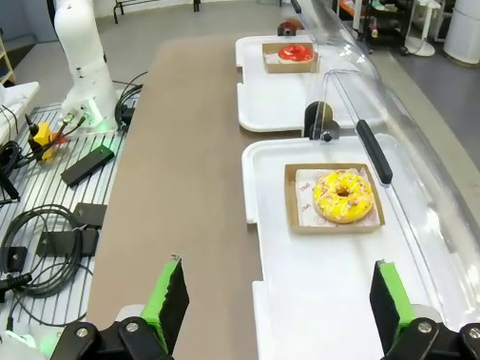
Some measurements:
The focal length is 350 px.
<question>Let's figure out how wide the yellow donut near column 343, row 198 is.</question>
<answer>9.3 cm</answer>
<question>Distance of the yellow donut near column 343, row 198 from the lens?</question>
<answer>52.1 cm</answer>
